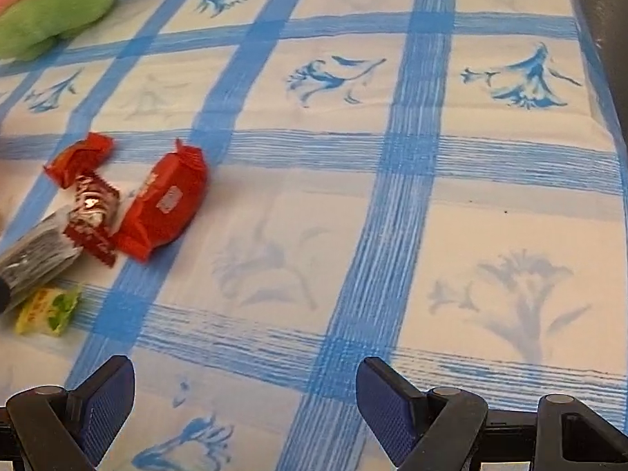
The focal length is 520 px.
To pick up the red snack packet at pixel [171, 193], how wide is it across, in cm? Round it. 3 centimetres or so.
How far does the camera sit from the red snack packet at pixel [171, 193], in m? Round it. Depth: 0.25 metres.
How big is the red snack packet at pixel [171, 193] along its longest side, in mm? I make the red snack packet at pixel [171, 193] about 64 millimetres.
